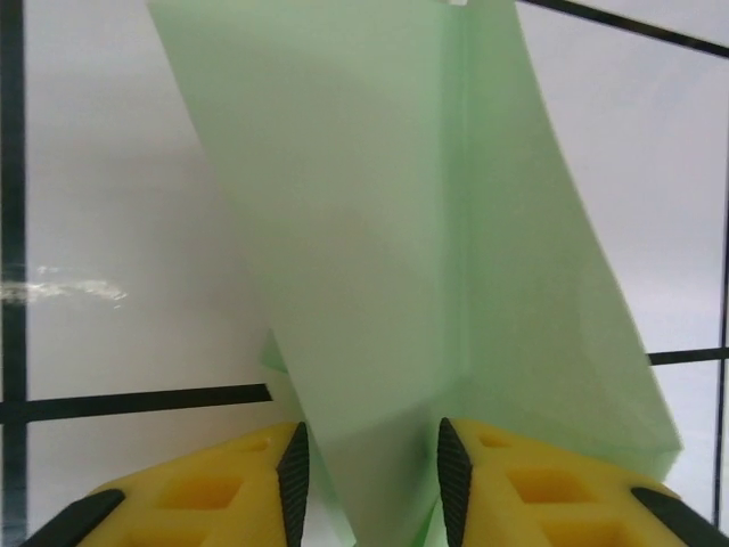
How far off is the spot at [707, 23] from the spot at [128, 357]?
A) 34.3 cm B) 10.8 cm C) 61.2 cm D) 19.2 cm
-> D)
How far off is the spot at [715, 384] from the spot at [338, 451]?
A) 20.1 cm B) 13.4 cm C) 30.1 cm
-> B)
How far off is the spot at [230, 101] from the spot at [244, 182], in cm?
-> 1.7 cm
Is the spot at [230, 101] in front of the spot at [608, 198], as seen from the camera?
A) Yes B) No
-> A)
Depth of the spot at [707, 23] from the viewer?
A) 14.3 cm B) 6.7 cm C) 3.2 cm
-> A)
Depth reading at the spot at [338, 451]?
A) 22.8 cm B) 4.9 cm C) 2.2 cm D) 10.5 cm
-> D)
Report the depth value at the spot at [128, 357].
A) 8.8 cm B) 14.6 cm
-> A)
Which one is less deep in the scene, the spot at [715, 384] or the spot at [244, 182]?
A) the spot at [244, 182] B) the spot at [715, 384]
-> A)
